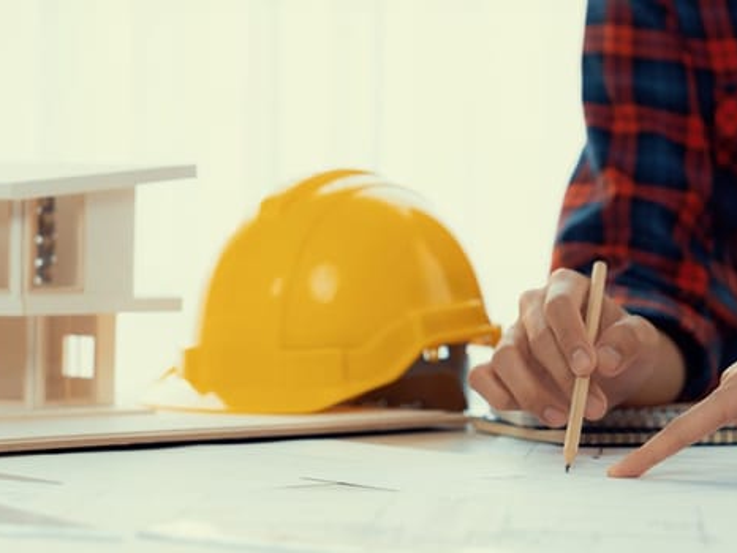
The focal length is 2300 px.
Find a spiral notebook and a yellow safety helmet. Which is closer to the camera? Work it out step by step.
Spiral notebook: at (627, 428), depth ≈ 159.1 cm
Yellow safety helmet: at (331, 297), depth ≈ 176.5 cm
Comparison: 159.1 < 176.5
Answer: spiral notebook
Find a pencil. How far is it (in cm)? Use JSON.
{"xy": [584, 379], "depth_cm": 149.9}
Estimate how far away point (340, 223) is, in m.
1.791
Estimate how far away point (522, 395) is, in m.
1.592
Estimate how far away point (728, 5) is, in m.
1.953
